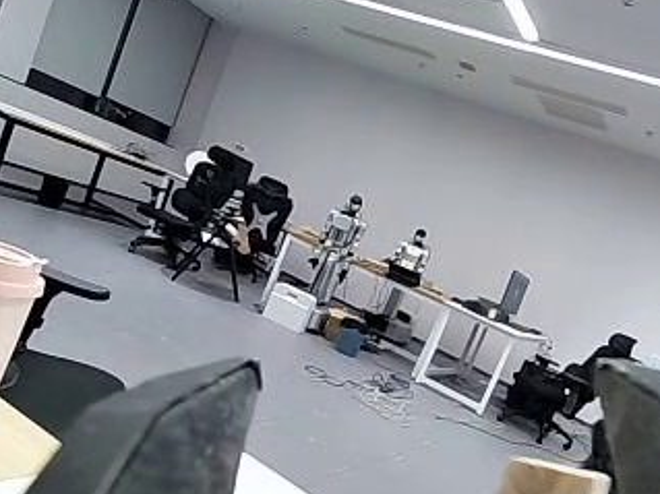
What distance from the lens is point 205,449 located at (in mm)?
80

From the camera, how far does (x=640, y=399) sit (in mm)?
77

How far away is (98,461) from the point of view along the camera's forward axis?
66mm

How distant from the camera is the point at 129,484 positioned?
0.065m

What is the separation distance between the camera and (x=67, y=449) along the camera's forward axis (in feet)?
0.225
